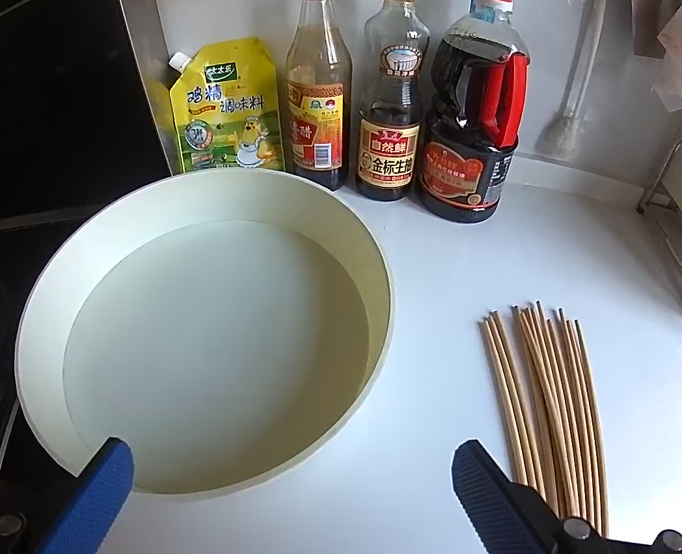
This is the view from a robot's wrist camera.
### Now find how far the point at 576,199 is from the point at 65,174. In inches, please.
26.8 in

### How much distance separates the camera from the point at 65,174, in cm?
39.8 cm

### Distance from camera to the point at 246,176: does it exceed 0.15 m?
yes

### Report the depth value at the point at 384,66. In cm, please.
33.5 cm

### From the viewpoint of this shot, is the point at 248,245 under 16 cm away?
no

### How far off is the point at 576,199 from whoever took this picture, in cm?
49.4 cm

